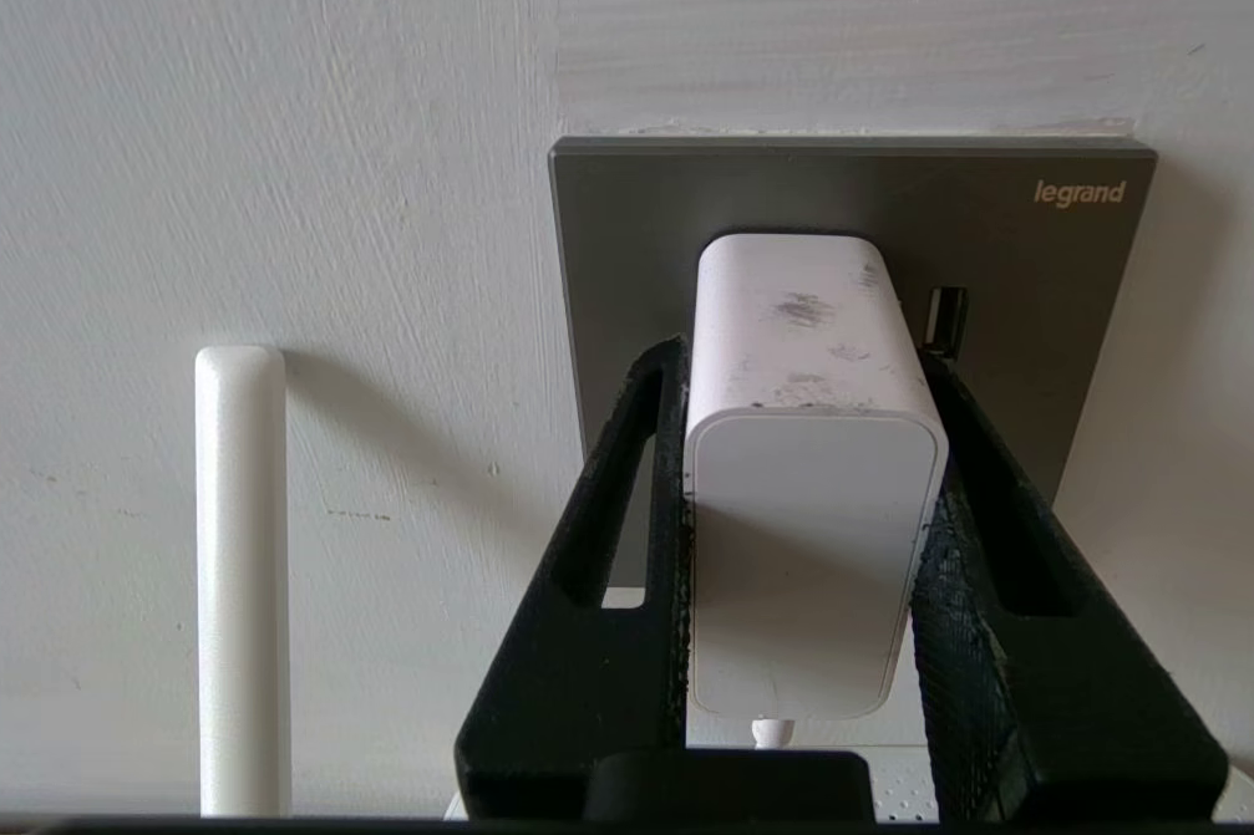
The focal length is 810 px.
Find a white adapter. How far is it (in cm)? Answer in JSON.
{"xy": [815, 437], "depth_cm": 9.2}
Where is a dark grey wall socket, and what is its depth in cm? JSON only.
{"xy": [998, 219], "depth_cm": 12.0}
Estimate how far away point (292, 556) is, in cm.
18.0
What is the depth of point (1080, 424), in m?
0.150
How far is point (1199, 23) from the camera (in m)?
0.110
